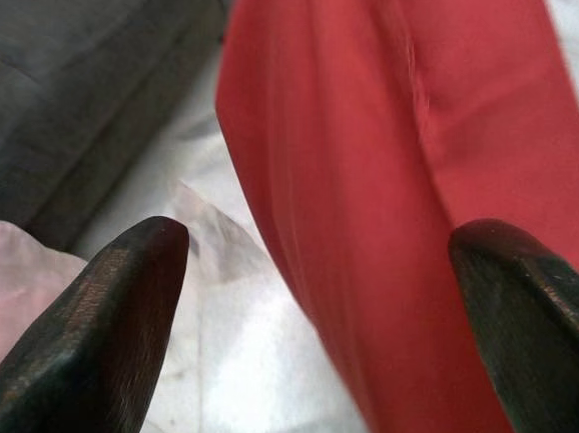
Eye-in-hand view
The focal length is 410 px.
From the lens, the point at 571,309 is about 63 mm away.
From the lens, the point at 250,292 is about 792 mm away.
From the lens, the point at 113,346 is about 61 mm away.
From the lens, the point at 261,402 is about 701 mm away.
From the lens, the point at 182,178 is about 931 mm away.
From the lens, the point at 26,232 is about 674 mm away.
